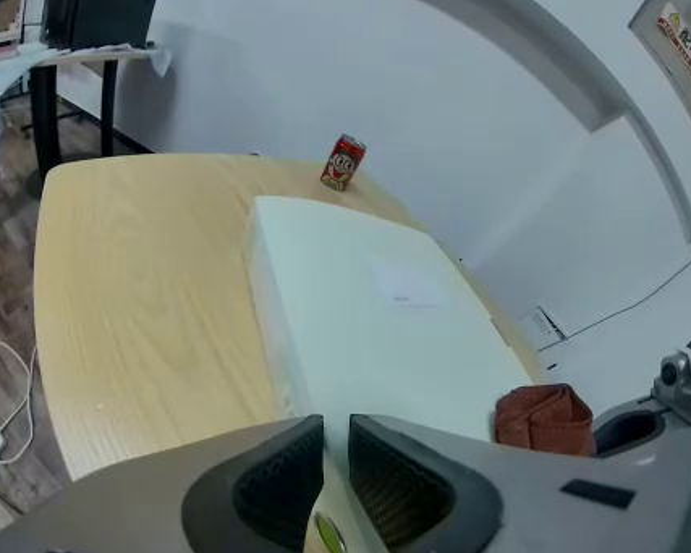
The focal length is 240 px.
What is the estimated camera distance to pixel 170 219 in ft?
0.699

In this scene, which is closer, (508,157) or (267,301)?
(267,301)

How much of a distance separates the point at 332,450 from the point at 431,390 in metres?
0.075

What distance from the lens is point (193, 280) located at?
7.18 inches

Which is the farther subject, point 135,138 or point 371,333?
point 135,138

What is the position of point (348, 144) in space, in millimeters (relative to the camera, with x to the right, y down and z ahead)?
(6, -220, 384)

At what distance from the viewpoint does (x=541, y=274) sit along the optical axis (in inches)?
38.73

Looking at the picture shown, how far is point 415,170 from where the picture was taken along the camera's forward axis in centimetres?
96.9

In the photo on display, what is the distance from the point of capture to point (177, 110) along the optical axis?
1.093 meters

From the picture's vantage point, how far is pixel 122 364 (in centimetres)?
11.5

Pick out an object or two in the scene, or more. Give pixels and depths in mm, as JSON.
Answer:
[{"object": "cloth", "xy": [544, 419], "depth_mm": 122}, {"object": "board", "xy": [374, 296], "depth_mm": 171}]

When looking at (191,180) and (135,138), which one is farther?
(135,138)

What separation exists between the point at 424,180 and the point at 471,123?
290 mm

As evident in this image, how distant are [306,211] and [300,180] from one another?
22.5cm

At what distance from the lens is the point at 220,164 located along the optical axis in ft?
1.059

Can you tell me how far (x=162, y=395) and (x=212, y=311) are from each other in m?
0.073

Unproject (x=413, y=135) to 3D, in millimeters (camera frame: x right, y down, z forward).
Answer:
(272, -567, 900)

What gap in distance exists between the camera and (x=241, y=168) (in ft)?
1.107
